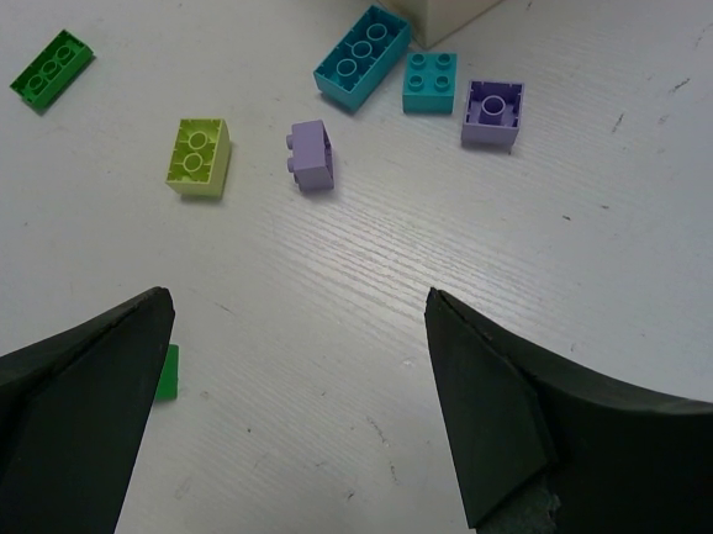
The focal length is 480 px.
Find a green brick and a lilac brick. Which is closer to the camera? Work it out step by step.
Green brick: pixel (201, 152), depth ~ 31.8 cm
Lilac brick: pixel (309, 143), depth ~ 28.9 cm
Comparison: 28.9 < 31.8
Answer: lilac brick
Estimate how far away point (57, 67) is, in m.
0.374
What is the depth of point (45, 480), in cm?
8.1
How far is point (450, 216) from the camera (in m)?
0.291
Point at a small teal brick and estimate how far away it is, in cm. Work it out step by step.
Pixel: (429, 79)
Edges: (429, 53), (429, 111)
Span in pixels = 111 - 53 = 58 px
Real span ~ 3.6 cm
Distance = focal length * real span / span in pixels = 480 * 3.6 / 58 = 29.8 cm
